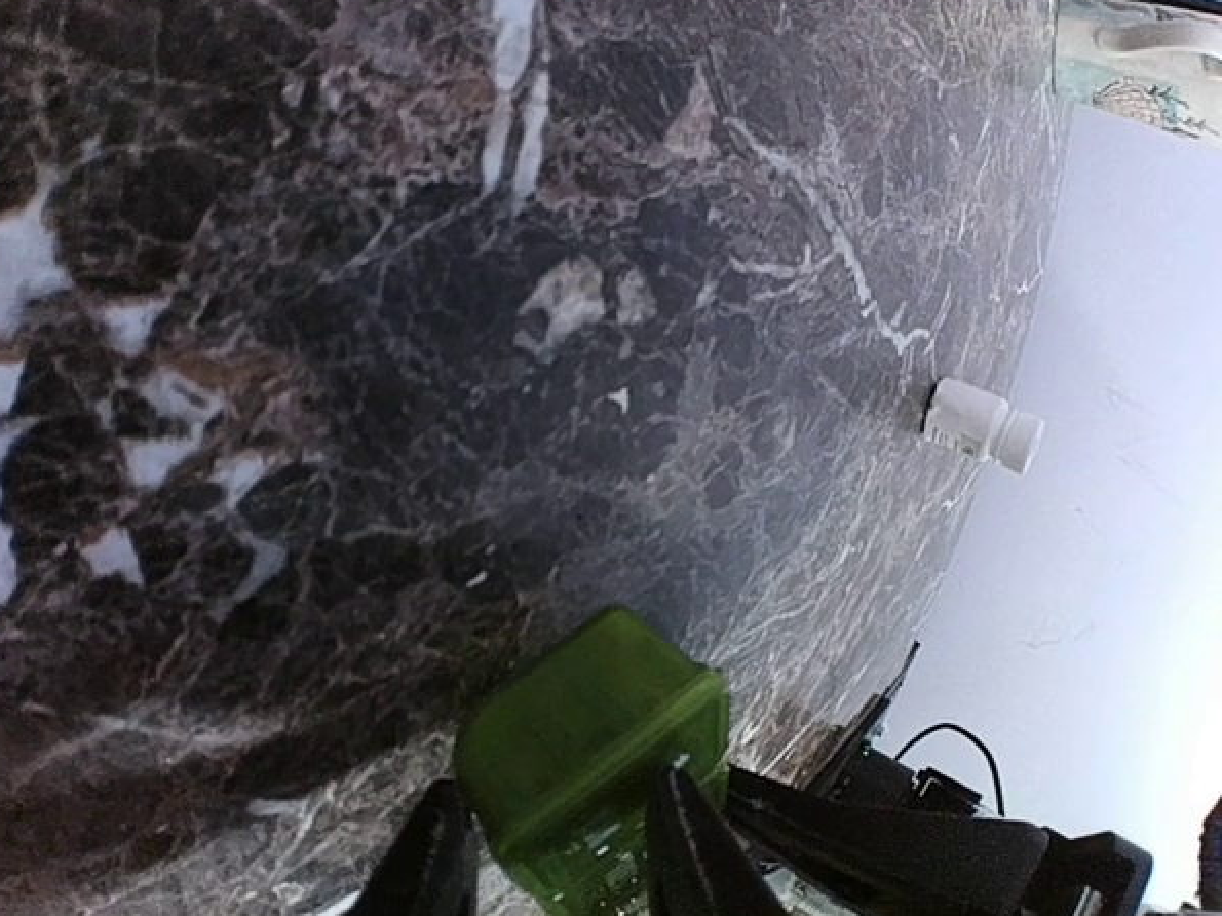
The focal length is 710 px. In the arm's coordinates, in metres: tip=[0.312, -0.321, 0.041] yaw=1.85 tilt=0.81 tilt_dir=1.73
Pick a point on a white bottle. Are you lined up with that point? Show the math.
White bottle: pixel (968, 420)
Going straight down, the gripper lands at: (564, 805)
Error right in the image: about 0.250 m
Error up in the image: about -0.035 m (measured parallel to the ground, though from here the point appears above the landing spot)
Image right, in the arm's axes = (cos(yaw), sin(yaw)) = (cos(1.85), sin(1.85)) = (-0.276, 0.961)
Image up, in the arm's axes = (-sin(yaw), cos(yaw)) = (-0.961, -0.276)
Move = error right * image right + error up * image up = 0.250 * (-0.276, 0.961) + (-0.035) * (-0.961, -0.276) = (-0.035, 0.250) m
Goal = tip + move = (0.312, -0.321) + (-0.035, 0.250) = (0.277, -0.071) m
Distance to move = sqrt((-0.035)^2 + 0.250^2) = 0.252 m
Lined up (within 0.02 m)? 0.252 >= 0.02, so no
